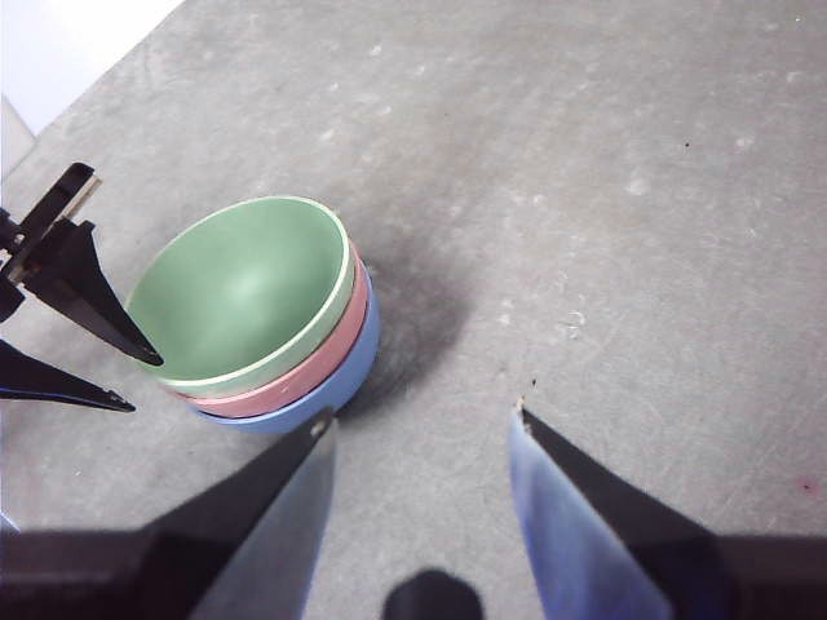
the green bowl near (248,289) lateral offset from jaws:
left 13.2 cm
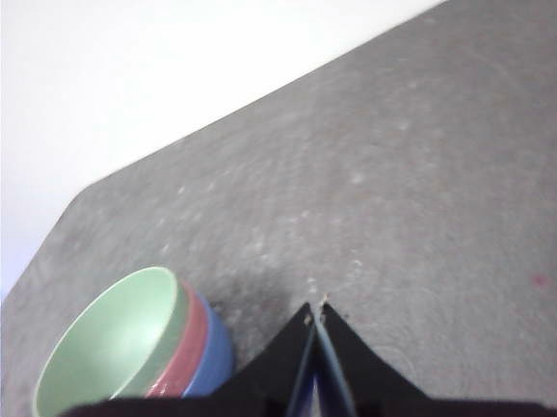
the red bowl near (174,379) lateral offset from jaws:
left 10.5 cm
